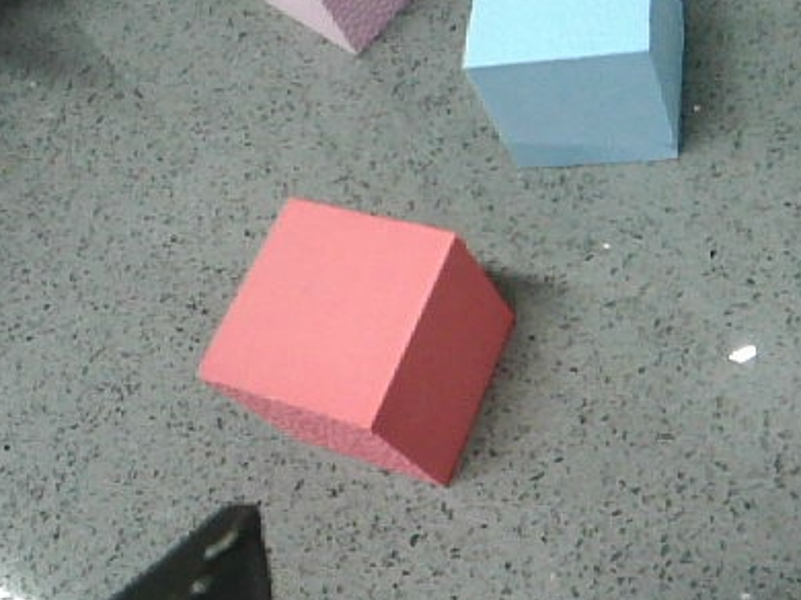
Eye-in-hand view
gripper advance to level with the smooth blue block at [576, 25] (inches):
9
